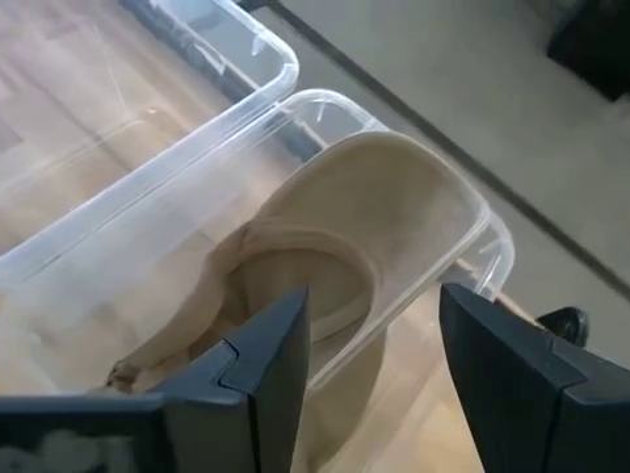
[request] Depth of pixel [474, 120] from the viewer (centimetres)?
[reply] About 181.9 centimetres.
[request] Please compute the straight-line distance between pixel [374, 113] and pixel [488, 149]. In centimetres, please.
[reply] About 51.4 centimetres.
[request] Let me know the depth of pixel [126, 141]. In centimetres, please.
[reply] About 43.4 centimetres.
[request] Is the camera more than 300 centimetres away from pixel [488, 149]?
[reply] No.
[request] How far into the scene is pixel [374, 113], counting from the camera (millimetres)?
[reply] About 1702 millimetres.
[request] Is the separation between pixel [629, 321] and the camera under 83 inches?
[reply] Yes.
